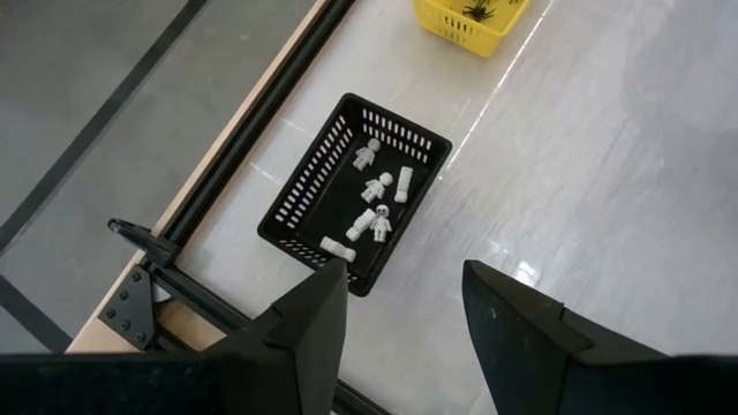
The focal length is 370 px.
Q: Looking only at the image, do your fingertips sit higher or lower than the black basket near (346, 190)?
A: The fingertips are lower in the image.
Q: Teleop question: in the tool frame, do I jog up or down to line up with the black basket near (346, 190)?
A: To aim directly at the black basket near (346, 190), the end effector must shift, in its own frame, down.
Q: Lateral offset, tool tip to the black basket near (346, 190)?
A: 3.7cm to the left to line up with the black basket near (346, 190).
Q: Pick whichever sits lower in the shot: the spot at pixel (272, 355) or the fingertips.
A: In the shot, the spot at pixel (272, 355) appears lower than the fingertips.
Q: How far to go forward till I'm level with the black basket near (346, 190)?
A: 26.5cm forward.
